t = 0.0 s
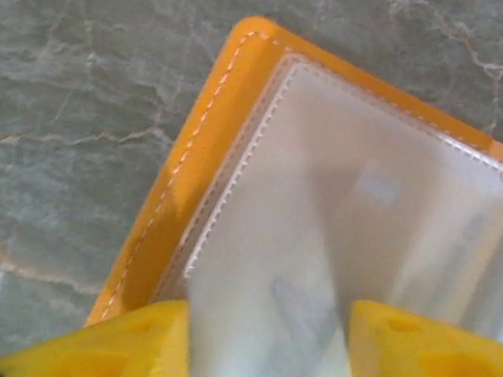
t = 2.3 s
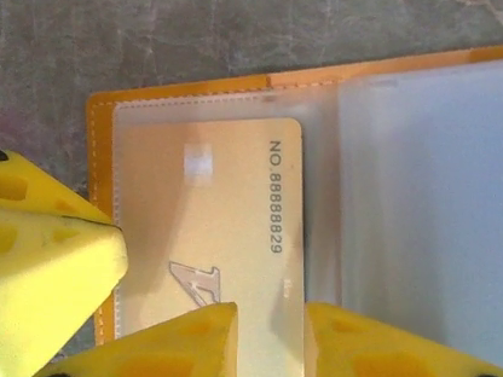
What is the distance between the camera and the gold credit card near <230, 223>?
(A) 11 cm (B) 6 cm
(A) 11 cm
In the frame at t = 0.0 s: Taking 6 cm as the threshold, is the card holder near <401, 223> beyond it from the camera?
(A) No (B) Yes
(B) Yes
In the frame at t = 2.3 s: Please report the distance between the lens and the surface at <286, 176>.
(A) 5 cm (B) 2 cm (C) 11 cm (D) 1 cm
(C) 11 cm
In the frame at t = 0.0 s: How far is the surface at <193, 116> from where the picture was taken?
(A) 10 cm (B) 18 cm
(A) 10 cm
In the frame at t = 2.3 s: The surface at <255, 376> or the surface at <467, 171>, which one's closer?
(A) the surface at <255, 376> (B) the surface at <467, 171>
(B) the surface at <467, 171>
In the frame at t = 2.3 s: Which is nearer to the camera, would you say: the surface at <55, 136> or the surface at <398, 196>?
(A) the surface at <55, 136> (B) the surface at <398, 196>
(B) the surface at <398, 196>
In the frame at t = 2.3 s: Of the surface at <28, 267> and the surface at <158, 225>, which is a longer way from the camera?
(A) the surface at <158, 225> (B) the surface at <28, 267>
(A) the surface at <158, 225>
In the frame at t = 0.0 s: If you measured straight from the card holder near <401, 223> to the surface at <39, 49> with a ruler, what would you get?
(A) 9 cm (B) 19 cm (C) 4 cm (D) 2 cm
(A) 9 cm
